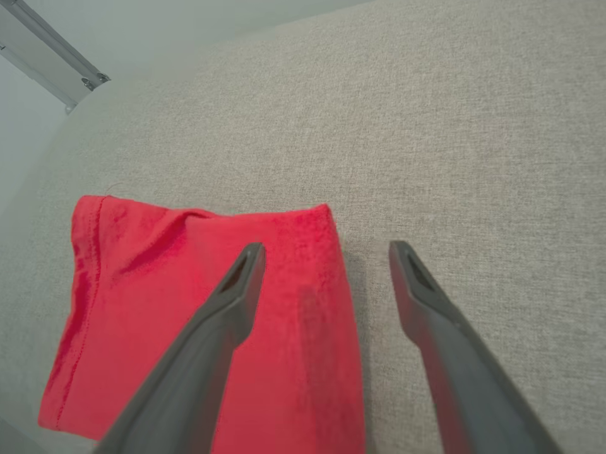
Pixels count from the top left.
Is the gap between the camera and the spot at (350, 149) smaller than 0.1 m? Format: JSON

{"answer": false}

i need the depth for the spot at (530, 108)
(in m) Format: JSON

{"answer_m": 0.184}

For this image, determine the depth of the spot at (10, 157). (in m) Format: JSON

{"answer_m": 0.750}

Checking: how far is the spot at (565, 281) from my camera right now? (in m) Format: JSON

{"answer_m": 0.142}

